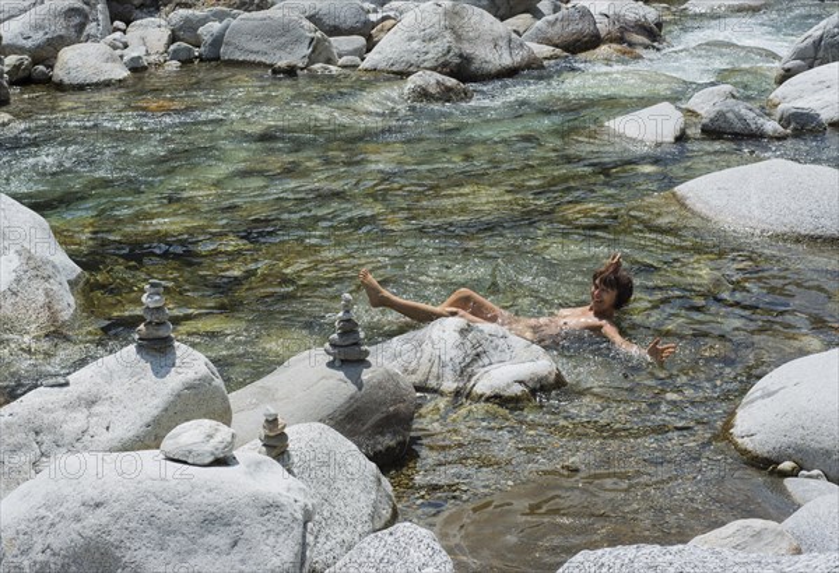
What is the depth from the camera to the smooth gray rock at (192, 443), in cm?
560.9
